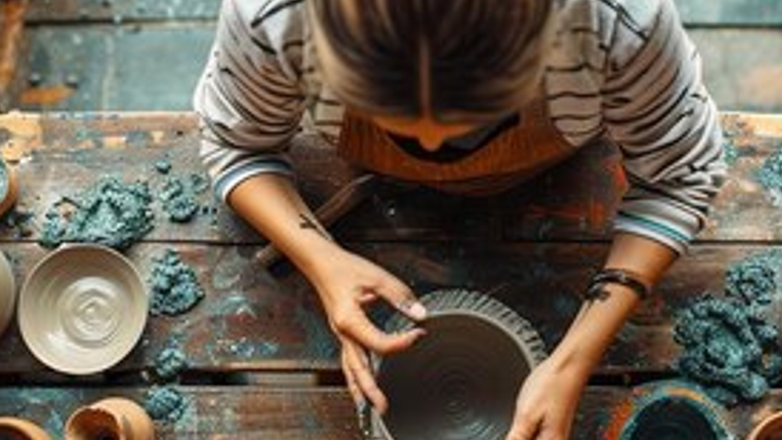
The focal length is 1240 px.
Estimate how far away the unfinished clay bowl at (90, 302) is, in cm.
247.9
